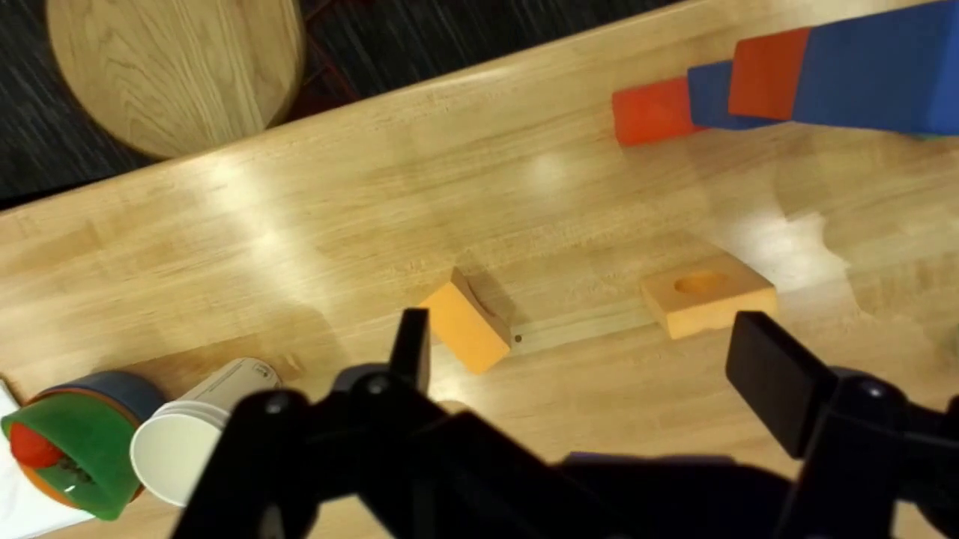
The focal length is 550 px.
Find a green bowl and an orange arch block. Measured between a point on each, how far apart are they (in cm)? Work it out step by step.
Green bowl: at (78, 421), depth ≈ 44.3 cm
Orange arch block: at (650, 107), depth ≈ 37.5 cm
Gap in the image plane ≈ 49.8 cm
Depth gap = 44.3 - 37.5 = 6.8 cm
Total distance = √(gap in the image plane² + depth gap²) = √(49.8² + 6.8²) = 50.3 cm
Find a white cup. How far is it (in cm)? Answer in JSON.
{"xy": [174, 440], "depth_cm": 40.8}
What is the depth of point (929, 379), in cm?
47.8
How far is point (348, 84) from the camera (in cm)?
138.2
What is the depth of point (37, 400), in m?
0.457
